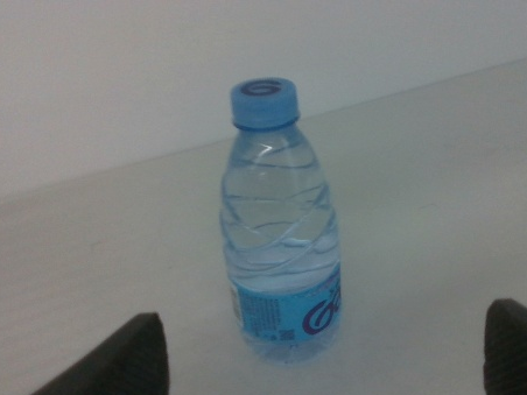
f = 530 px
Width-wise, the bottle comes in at 2.4 inches.
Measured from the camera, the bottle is 10.9 inches away.
